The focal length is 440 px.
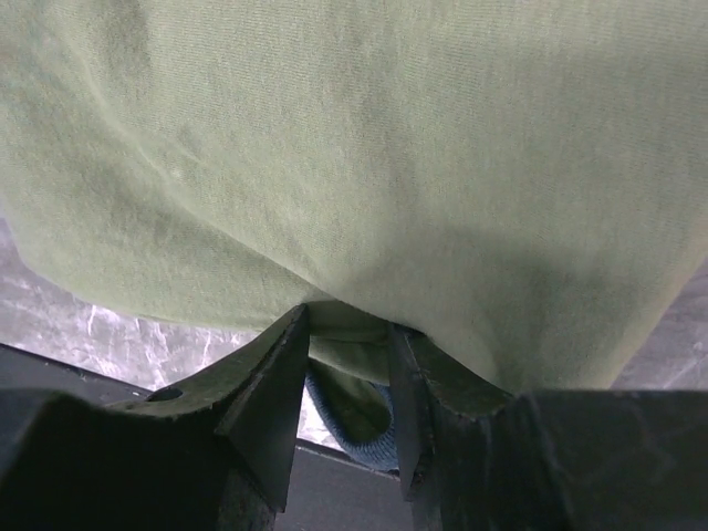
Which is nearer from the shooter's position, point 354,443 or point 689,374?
point 689,374

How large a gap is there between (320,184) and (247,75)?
0.032 meters

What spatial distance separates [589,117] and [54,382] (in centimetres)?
32.6

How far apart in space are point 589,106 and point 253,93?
0.255 ft

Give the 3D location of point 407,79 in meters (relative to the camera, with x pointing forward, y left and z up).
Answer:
(0.097, -0.010, 0.041)

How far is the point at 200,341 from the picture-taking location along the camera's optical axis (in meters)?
0.206

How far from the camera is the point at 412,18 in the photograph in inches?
3.61

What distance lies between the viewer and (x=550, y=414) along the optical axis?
0.033m

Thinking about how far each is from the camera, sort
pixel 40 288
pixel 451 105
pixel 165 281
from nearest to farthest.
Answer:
pixel 451 105 → pixel 165 281 → pixel 40 288

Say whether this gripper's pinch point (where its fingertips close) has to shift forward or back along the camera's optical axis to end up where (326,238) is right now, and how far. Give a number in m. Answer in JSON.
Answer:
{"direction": "back", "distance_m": 0.027}

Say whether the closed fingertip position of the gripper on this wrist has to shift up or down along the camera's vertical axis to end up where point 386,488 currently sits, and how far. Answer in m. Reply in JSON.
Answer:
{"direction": "down", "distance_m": 0.086}

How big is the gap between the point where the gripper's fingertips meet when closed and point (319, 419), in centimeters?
7.5

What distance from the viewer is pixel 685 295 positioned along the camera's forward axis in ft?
0.392

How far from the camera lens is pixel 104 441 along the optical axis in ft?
0.136

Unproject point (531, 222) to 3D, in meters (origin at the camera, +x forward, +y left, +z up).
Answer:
(0.103, -0.040, 0.010)

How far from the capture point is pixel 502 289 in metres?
0.115

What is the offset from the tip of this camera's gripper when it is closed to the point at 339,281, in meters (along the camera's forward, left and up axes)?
(-0.021, 0.002, 0.013)

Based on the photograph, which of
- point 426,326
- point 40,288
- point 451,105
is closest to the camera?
point 451,105

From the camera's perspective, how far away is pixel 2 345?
0.286m

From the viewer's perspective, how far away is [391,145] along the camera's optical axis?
10.5 cm

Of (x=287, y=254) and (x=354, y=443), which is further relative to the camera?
(x=354, y=443)

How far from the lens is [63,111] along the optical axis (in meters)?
0.136

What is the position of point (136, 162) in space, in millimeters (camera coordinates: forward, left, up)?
(137, 72, 32)

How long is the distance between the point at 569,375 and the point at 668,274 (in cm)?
3.6

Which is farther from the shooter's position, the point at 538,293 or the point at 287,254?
the point at 287,254

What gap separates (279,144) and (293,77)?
0.057 feet

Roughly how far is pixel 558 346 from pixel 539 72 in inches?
2.67
